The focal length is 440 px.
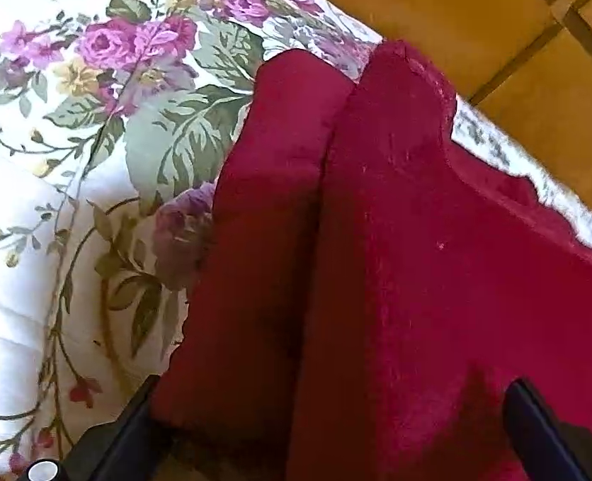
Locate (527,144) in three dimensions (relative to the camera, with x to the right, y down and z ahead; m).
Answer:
(0.276, -0.121, 0.465)

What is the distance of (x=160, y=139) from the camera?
0.159 metres

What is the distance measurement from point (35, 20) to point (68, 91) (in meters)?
0.048

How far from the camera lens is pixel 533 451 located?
89 mm

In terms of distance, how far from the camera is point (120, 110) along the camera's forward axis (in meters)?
0.154

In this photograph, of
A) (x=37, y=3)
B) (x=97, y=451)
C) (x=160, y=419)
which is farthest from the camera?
(x=37, y=3)

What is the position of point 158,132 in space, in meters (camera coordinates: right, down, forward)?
(-0.054, -0.042, 0.160)

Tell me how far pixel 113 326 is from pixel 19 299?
0.098ft

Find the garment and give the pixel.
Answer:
(449,360)

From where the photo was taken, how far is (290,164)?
0.477ft

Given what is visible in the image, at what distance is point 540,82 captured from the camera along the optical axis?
15.85 inches

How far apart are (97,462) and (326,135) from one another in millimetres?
130

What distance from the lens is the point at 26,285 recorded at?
109 mm

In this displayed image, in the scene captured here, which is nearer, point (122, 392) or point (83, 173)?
point (122, 392)

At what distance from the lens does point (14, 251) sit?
0.112 metres

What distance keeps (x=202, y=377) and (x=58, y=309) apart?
0.047m

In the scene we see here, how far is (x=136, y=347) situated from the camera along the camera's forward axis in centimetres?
11.7

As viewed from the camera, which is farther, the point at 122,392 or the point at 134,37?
the point at 134,37
